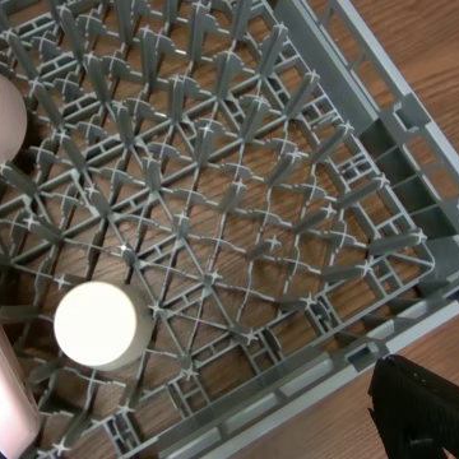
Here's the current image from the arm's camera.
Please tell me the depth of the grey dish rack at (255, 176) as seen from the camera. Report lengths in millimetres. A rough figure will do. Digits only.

407

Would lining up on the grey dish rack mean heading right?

Yep.

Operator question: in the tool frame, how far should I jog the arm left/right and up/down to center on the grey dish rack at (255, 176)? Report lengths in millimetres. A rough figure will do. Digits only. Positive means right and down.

[74, 52]

